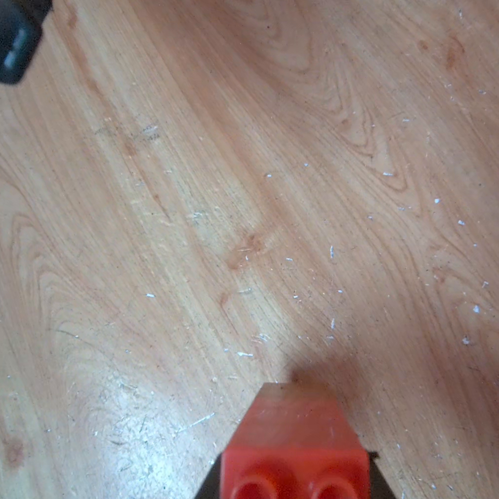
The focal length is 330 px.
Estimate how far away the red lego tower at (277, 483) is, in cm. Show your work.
Physical span ~ 3.2 cm
Edges: (220, 483), (369, 483)
Span in pixels = 369 - 220 = 149 px
Depth = focal length * physical span / span in pixels = 330 * 3.2 / 149 = 7.1 cm
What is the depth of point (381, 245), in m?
0.199
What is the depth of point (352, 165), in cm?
21.0
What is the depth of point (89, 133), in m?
0.226
